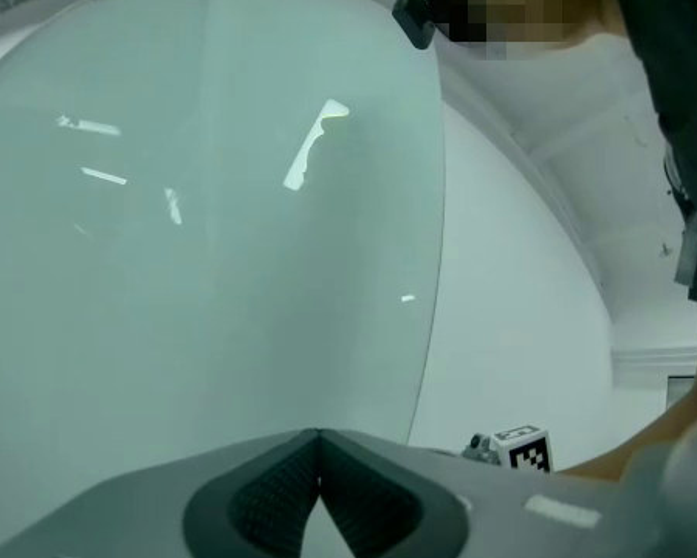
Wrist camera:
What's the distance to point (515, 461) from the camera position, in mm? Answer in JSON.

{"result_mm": 177}

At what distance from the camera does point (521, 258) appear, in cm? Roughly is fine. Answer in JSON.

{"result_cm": 83}

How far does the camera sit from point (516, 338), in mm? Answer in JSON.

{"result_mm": 704}

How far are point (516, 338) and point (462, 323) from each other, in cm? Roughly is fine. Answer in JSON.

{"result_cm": 31}

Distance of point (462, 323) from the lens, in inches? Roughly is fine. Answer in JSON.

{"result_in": 23}

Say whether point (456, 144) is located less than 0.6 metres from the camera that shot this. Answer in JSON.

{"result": false}

